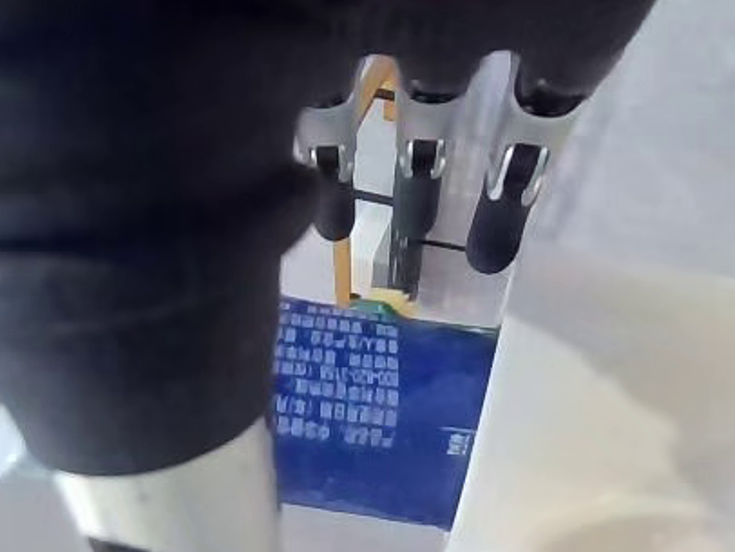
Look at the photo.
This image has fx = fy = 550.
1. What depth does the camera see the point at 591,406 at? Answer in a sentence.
The range from the camera to the point at 591,406 is 0.107 meters.
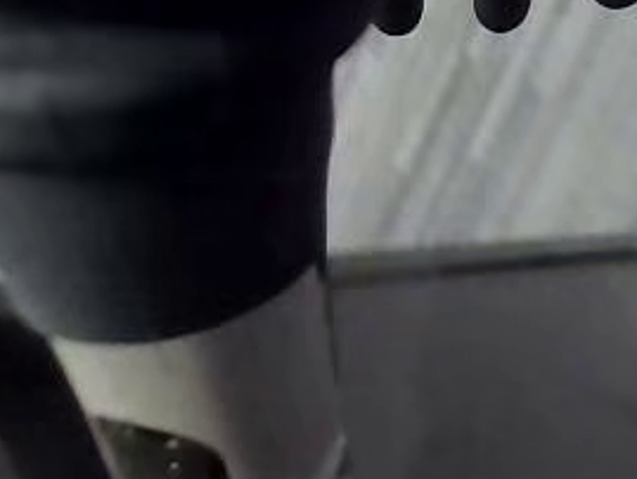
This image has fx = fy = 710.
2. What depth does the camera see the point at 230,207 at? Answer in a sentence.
The range from the camera to the point at 230,207 is 0.064 meters.
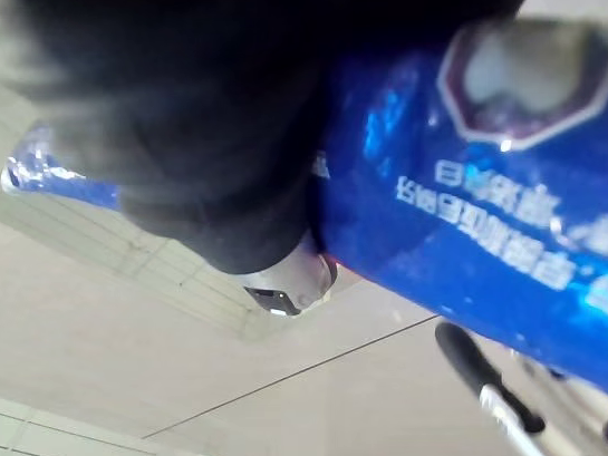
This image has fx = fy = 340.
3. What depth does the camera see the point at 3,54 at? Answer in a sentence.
The range from the camera to the point at 3,54 is 0.058 meters.
